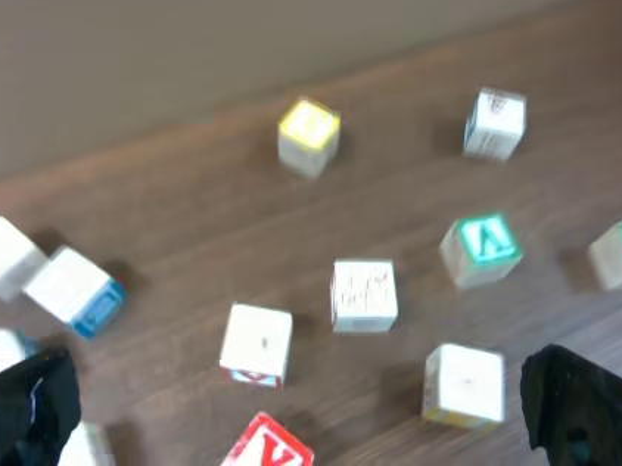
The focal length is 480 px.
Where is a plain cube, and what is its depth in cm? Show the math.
Location: (466, 384)
Edges: (423, 383), (505, 389)
Apparent size = √((505 − 423)² + (389 − 383)²) = 82 px
Actual size ≈ 3.8 cm
Distance = focal length × actual size ÷ apparent size = 480 × 3.8 ÷ 82 = 22.2 cm
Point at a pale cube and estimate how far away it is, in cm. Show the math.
Location: (257, 344)
Edges: (222, 339), (289, 351)
Apparent size = √((289 − 222)² + (351 − 339)²) = 68 px
Actual size ≈ 3.2 cm
Distance = focal length × actual size ÷ apparent size = 480 × 3.2 ÷ 68 = 22.6 cm
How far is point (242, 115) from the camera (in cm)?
34.2
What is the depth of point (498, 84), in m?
0.370
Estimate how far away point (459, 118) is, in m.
0.349
